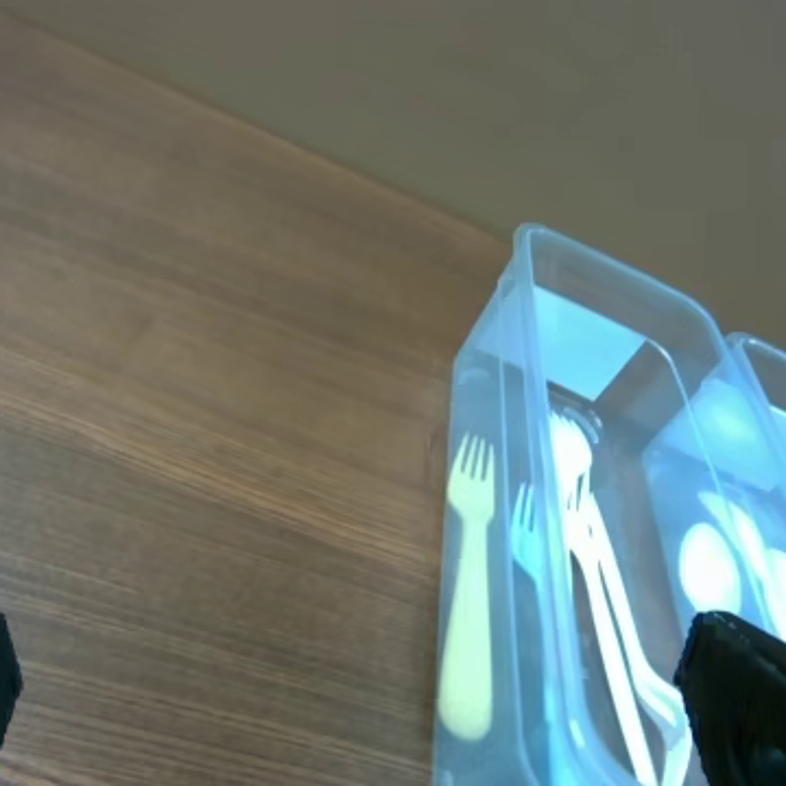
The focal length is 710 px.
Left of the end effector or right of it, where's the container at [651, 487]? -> right
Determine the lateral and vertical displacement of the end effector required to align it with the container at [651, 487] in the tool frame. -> 18.2 cm right, then 17.0 cm down
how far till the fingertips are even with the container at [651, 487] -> 29.4 cm
